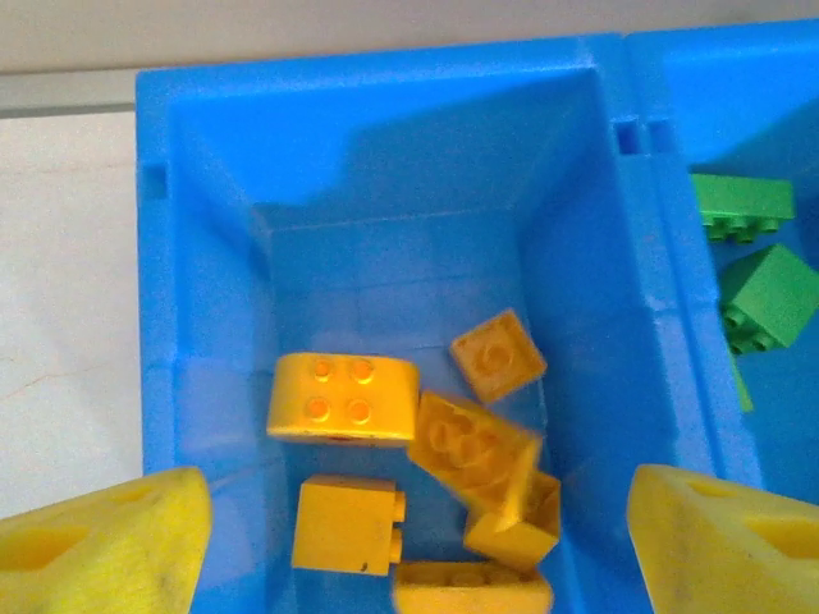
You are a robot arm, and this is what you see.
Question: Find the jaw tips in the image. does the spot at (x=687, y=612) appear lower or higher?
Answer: lower

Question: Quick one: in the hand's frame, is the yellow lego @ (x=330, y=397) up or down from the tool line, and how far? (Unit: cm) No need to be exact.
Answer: 5 down

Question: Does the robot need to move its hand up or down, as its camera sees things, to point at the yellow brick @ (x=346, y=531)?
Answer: down

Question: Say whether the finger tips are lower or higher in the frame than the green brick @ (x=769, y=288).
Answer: lower

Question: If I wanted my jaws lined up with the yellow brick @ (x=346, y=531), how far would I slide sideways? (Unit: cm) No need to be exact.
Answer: 3 to the left

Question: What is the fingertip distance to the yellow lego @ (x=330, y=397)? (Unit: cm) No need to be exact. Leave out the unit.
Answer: 11

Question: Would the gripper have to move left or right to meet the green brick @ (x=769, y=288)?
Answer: right

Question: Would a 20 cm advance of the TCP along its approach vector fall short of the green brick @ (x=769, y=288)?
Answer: no

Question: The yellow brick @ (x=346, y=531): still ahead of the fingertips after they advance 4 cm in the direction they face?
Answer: yes

